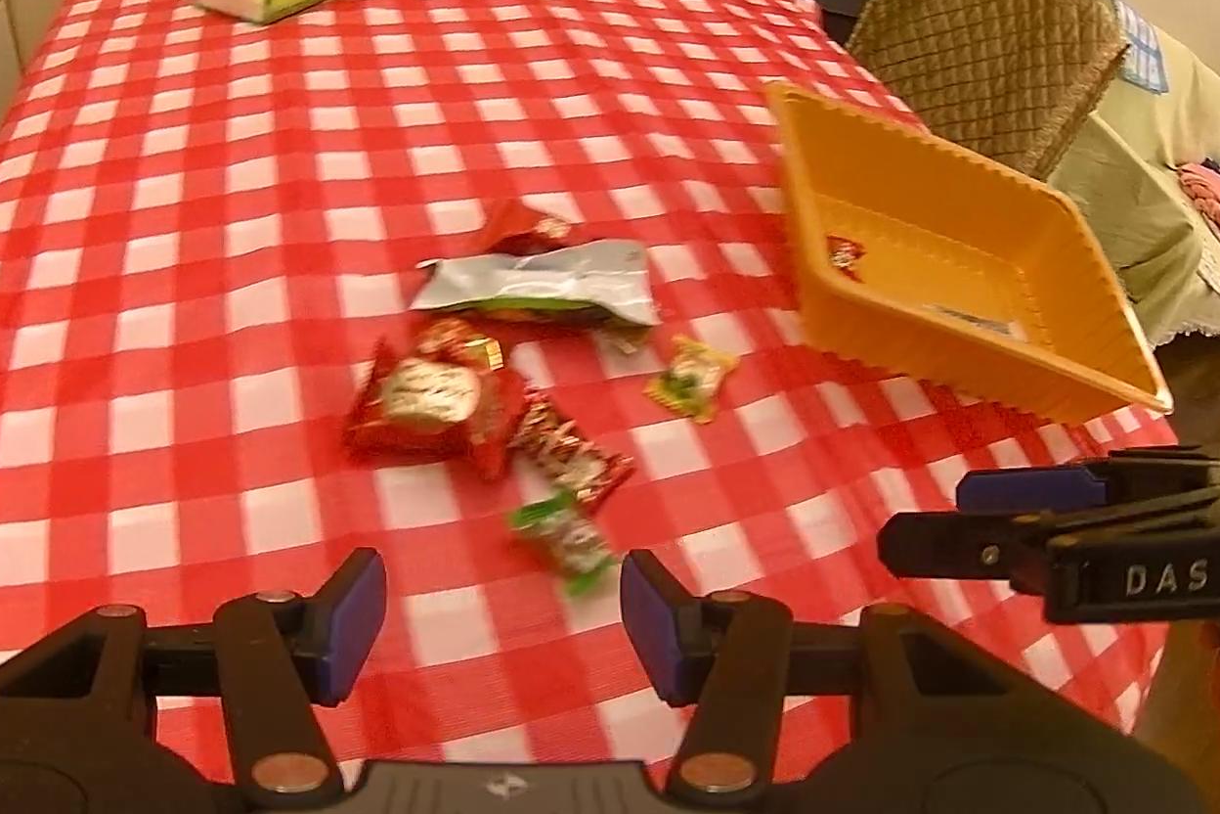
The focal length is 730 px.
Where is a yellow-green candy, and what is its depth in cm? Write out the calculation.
Pixel: (687, 378)
Edge pixels: (665, 367), (718, 392)
Size in the image = √((718 - 665)² + (392 - 367)²) = 59 px
Actual size ≈ 2.8 cm
Distance from the camera = focal length × actual size / size in the image = 730 × 2.8 / 59 = 34.6 cm
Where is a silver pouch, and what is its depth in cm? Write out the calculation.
Pixel: (540, 282)
Edge pixels: (433, 268), (649, 286)
Size in the image = √((649 - 433)² + (286 - 268)²) = 217 px
Actual size ≈ 10.6 cm
Distance from the camera = focal length × actual size / size in the image = 730 × 10.6 / 217 = 35.7 cm
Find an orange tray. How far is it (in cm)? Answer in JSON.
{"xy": [1013, 383], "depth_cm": 34.1}
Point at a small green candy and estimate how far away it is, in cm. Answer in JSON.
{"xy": [560, 539], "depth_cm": 26.6}
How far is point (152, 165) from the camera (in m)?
0.393
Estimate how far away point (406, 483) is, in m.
0.285
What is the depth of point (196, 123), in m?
0.424
